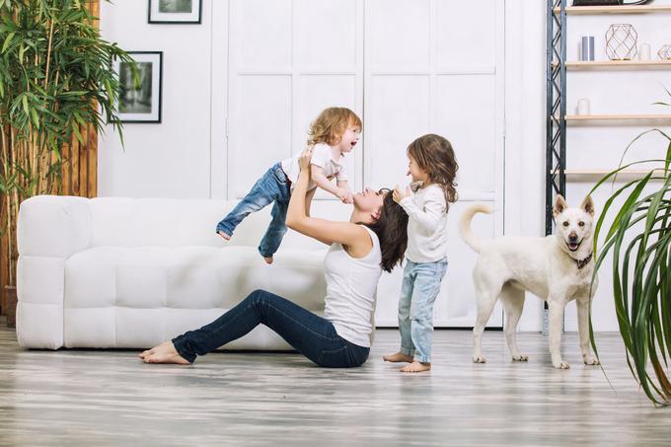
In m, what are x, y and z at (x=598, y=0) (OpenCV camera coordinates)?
(1.60, -1.36, 4.64)

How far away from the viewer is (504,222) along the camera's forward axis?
473cm

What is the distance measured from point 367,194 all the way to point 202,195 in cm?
206

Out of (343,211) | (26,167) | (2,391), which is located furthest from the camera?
(26,167)

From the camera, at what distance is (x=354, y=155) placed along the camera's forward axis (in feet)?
15.8

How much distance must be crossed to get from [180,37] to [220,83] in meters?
0.41

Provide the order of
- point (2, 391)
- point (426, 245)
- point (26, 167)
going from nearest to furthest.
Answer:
point (2, 391) < point (426, 245) < point (26, 167)

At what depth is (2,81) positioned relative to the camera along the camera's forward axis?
13.5 feet

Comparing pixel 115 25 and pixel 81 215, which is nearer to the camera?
pixel 81 215

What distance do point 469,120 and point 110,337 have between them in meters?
2.57

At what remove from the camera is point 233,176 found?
4875mm

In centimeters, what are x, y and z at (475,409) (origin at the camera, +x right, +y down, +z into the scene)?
(42, 56, 229)

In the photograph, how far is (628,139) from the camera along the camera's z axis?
4.73 m

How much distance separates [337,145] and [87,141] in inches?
96.4

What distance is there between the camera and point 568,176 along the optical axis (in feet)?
15.5

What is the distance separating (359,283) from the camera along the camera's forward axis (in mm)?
2930

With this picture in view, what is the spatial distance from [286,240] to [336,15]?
179 centimetres

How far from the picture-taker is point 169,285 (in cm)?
340

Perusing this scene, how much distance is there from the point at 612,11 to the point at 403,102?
4.56 ft

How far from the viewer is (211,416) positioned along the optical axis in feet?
6.97

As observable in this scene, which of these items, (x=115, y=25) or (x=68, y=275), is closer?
(x=68, y=275)

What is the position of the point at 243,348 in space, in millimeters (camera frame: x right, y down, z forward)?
(-416, 565, 3438)
